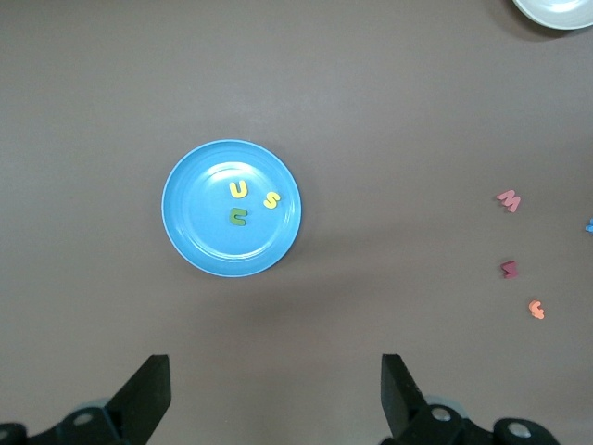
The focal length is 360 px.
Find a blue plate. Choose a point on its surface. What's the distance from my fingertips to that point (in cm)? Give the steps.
Where the fingertips would meet: at (276, 362), depth ≈ 16.4 cm
Blue plate: at (232, 198), depth ≈ 52.6 cm
Forward = object depth − fingertip depth = 52.6 − 16.4 = 36.2 cm
Right of the fingertips ≈ -8.8 cm
Down from the fingertips ≈ -10.3 cm
Distance = √(forward² + right² + down²) = √(36.2² + (-8.8)² + (-10.3)²) = 38.7 cm
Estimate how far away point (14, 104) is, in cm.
49.8
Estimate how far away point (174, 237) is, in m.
0.517
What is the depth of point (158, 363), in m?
0.140
